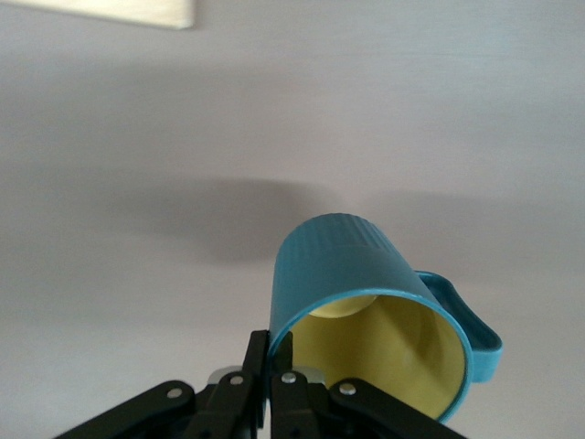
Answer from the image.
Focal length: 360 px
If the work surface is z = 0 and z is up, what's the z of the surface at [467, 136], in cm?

0.0

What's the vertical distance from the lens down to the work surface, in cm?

28.3

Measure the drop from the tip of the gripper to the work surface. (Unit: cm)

15.9

